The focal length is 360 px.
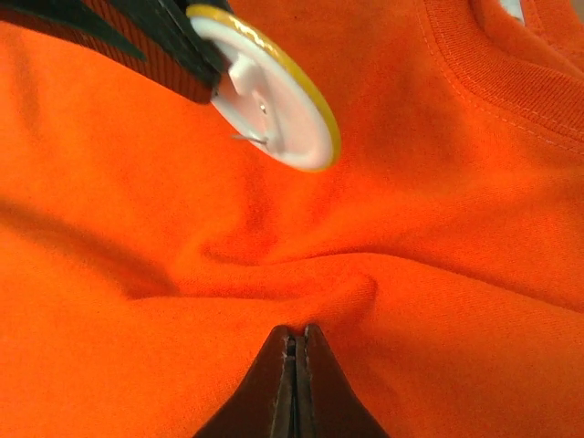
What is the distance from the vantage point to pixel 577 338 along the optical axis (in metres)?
0.10

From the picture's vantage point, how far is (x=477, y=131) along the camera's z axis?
0.414ft

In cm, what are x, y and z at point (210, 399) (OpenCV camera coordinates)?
(-2.4, 5.4, 10.6)

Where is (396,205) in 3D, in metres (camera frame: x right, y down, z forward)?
(0.035, -0.004, 0.119)

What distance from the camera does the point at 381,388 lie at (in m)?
0.10

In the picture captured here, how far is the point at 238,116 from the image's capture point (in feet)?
0.27

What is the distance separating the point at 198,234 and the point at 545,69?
0.14 meters

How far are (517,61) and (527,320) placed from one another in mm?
95

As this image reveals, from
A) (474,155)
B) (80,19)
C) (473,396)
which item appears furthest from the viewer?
(474,155)

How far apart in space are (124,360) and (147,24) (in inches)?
3.88

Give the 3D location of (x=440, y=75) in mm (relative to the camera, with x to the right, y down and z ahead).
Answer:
(58, -55, 138)

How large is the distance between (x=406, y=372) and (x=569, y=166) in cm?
8.5

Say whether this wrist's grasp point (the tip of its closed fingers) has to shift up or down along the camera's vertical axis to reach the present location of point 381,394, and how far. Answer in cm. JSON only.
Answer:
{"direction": "down", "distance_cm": 1.9}

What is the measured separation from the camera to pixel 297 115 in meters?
0.07

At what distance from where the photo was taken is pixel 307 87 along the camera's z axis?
62 mm

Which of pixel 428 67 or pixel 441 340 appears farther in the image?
pixel 428 67

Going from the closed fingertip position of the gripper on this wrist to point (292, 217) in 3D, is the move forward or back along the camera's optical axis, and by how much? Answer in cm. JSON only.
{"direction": "forward", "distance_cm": 2.9}

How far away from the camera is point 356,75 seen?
142mm

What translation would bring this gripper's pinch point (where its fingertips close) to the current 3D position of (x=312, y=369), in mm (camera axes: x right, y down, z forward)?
(3, -3, -27)

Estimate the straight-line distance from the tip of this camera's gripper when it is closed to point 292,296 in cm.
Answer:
2.1

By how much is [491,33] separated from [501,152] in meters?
0.06

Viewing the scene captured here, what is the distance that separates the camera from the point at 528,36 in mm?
131

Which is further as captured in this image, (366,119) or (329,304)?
(366,119)

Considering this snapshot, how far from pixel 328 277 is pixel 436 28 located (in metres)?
0.11

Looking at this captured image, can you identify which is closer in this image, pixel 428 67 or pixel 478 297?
pixel 478 297

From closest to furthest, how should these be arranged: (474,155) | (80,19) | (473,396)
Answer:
(80,19)
(473,396)
(474,155)

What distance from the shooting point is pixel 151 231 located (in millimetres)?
128
